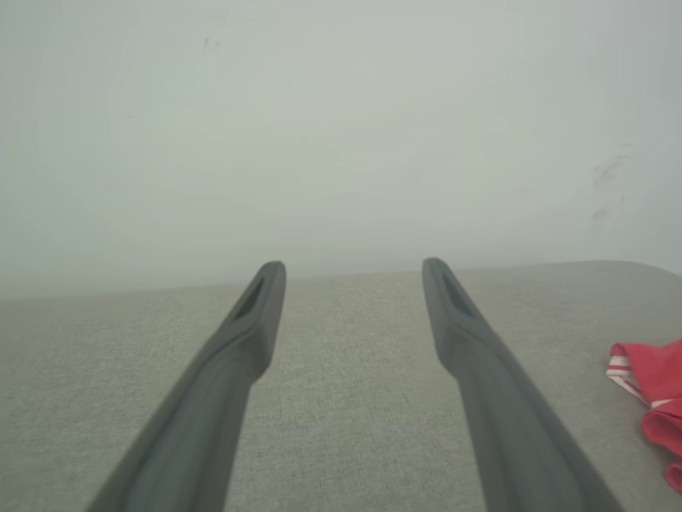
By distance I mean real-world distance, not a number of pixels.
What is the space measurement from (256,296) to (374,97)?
1.612 ft

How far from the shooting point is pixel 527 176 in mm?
618

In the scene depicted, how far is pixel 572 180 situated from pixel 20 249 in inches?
36.57

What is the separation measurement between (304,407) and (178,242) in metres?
0.391

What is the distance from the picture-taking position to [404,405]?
0.256 metres

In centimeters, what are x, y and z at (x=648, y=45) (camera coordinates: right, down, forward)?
(54.9, -37.6, 54.8)

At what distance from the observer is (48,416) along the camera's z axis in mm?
241

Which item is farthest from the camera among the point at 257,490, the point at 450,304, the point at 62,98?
the point at 62,98

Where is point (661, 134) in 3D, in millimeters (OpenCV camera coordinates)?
(652, -248, 635)

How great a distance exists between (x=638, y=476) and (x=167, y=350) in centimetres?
35.8

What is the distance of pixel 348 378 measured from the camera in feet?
0.911

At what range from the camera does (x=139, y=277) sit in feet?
1.843

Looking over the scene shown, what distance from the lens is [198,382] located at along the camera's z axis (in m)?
0.069

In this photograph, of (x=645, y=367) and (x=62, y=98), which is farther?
(x=62, y=98)

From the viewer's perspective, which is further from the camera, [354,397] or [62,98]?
[62,98]

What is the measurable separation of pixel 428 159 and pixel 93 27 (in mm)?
479

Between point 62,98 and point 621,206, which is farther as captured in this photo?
point 621,206

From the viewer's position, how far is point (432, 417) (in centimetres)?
24.8

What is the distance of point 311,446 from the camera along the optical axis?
0.742 feet

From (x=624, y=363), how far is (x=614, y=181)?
555 millimetres

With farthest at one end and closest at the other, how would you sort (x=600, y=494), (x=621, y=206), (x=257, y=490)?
(x=621, y=206), (x=257, y=490), (x=600, y=494)

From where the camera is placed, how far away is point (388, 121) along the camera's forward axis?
52.8 cm

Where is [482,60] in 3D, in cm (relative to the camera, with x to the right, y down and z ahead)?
(21.9, -30.5, 51.2)
